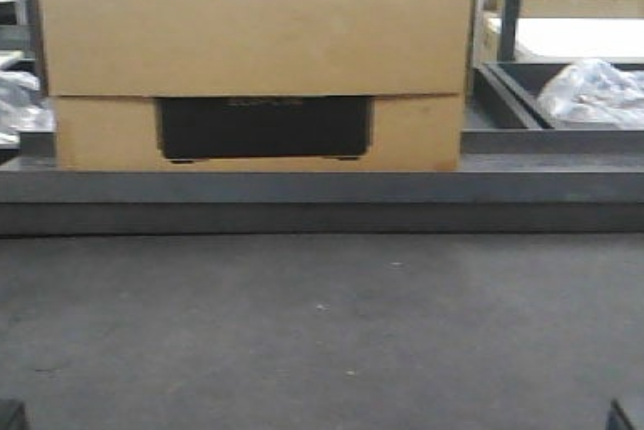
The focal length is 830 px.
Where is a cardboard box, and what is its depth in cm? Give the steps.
Position in the image: (250, 34)
Endpoints: (45, 59), (465, 62)
Size in pixels = sqrt((465 - 45)^2 + (62 - 59)^2) = 420 px
Physical size: about 44.1 cm
Depth = focal length * physical size / size in pixels = 830 * 44.1 / 420 = 87.2 cm
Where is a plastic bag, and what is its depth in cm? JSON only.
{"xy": [591, 89], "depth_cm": 166.1}
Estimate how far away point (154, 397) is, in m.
0.66
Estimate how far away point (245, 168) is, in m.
0.93
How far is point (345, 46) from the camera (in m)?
0.88
